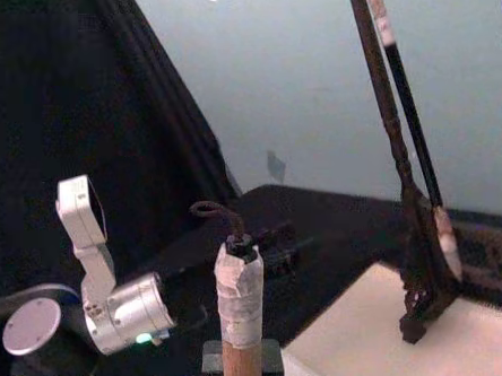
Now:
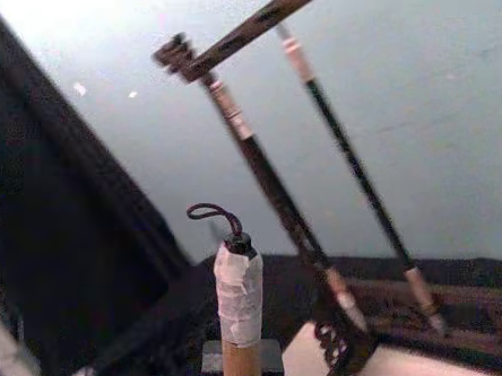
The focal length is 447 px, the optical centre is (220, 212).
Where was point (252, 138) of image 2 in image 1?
[395, 45]
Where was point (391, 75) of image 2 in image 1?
out of view
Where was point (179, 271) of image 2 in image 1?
[225, 199]
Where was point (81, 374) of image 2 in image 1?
[150, 278]
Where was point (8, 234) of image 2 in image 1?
[62, 134]
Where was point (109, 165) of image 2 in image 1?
[169, 77]
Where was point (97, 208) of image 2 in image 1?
[152, 121]
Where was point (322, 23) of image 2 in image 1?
out of view
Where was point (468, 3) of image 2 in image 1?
out of view
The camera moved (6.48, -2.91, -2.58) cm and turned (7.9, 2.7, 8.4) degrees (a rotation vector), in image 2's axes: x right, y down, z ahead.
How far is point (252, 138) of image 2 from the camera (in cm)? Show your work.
In image 1: (395, 45)
Lens distortion: small
Corrected for the turn = (395, 45) rotated by (-7.9, -2.7, -8.4) degrees = (344, 93)
Disparity in x = 344 - 252 = 92 px
Pixels from centre = 344 - 220 = 124 px
Depth = (focal length · move right - pixels from centre · move ahead) / disparity = (447 · 6.48 - 124 · (-2.58)) / 92 = (2896.56 - (-319.92)) / 92 = 3216.48 / 92 = 35.0 cm
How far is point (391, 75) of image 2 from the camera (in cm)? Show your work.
In image 1: out of view, so can't triangulate
Depth ≈ 43.5 cm
